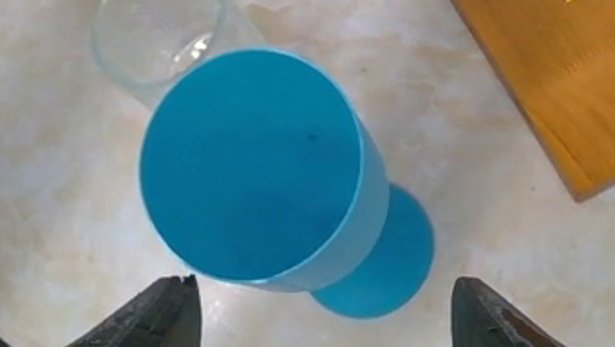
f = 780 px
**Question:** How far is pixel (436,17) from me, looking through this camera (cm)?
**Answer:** around 44.5 cm

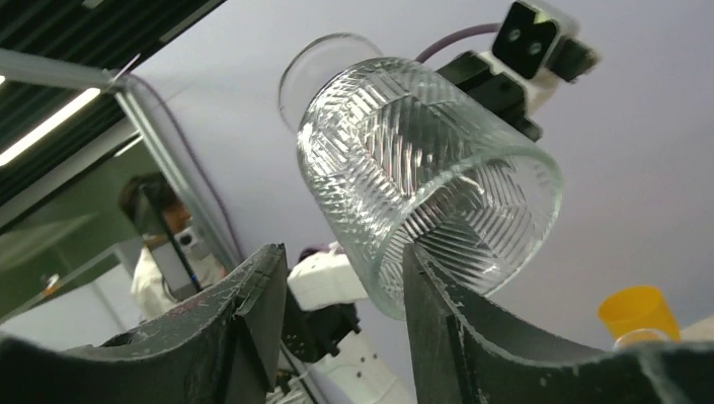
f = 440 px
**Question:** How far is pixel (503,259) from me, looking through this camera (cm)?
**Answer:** around 15.0 cm

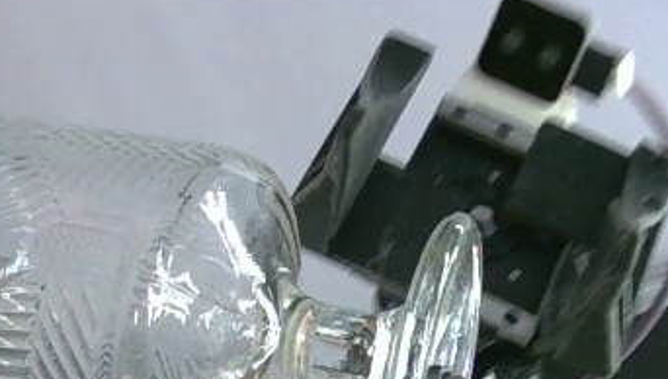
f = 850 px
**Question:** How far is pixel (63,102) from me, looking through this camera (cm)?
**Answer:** around 73.2 cm

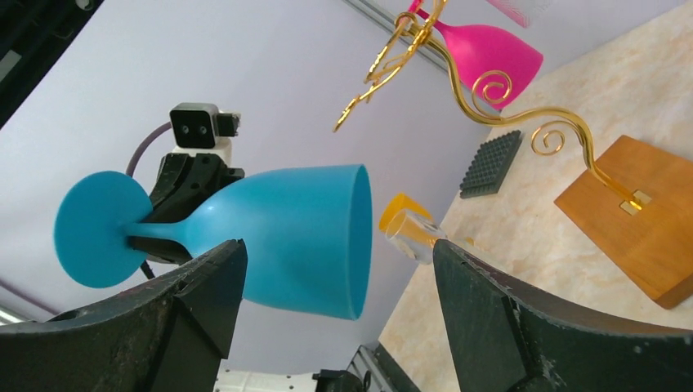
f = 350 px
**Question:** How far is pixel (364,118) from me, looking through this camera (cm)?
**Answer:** around 88.6 cm

